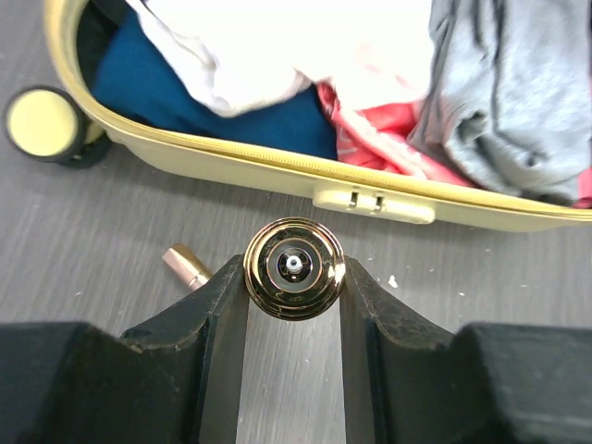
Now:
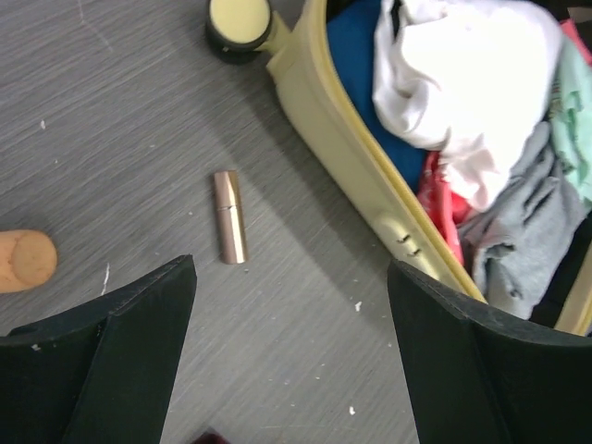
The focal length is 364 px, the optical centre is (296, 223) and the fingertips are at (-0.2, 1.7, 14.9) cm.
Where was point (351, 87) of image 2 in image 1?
[161, 107]
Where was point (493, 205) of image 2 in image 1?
[434, 79]
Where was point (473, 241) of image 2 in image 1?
[437, 139]
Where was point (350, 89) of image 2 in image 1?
[159, 111]
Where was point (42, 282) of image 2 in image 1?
out of view
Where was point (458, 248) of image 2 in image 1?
[422, 161]
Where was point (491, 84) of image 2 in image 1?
out of view
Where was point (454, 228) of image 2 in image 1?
[399, 145]
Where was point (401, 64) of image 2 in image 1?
[183, 40]
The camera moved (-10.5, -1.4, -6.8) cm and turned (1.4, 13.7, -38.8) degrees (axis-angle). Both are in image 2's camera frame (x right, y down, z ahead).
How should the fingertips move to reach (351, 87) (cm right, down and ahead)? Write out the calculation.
Same point in image 1: (161, 107)
Lens distortion: small
Corrected for the turn = (161, 107) rotated by (-1.4, -13.7, 38.8) degrees = (174, 13)
Shift in x = 174 - 351 = -177 px
Pixels from centre = 174 - 296 = -122 px
Depth = (focal length · move right - pixels from centre · move ahead) / shift = (364 · (-10.5) - (-122) · (-6.8)) / (-177) = (-3822 - 829.6) / (-177) = -4651.6 / (-177) = 26.3 cm
Right of the camera = (x - centre x) · depth / focal length = (351 - 296) · 26.3 / 364 = 4.0 cm
Down from the camera = (y - centre y) · depth / focal length = (87 - 223) · 26.3 / 364 = -9.8 cm
Offset = (right, down, depth) - fingertips = (4.0, -9.8, 26.3) - (-0.2, 1.7, 14.9) = (4.2, -11.5, 11.4) cm
Between the fingers? no
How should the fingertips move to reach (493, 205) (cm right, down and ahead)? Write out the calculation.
Same point in image 1: (434, 79)
Lens distortion: small
Corrected for the turn = (434, 79) rotated by (-1.4, -13.7, 38.8) degrees = (397, 180)
Shift in x = 397 - 493 = -96 px
Pixels from centre = 397 - 296 = 101 px
Depth = (focal length · move right - pixels from centre · move ahead) / shift = (364 · (-10.5) - 101 · (-6.8)) / (-96) = (-3822 - (-686.8)) / (-96) = -3135.2 / (-96) = 32.7 cm
Right of the camera ≈ 18.0 cm
Down from the camera ≈ -1.6 cm
Offset = (right, down, depth) - fingertips = (18.0, -1.6, 32.7) - (-0.2, 1.7, 14.9) = (18.2, -3.3, 17.8) cm
Between the fingers? no
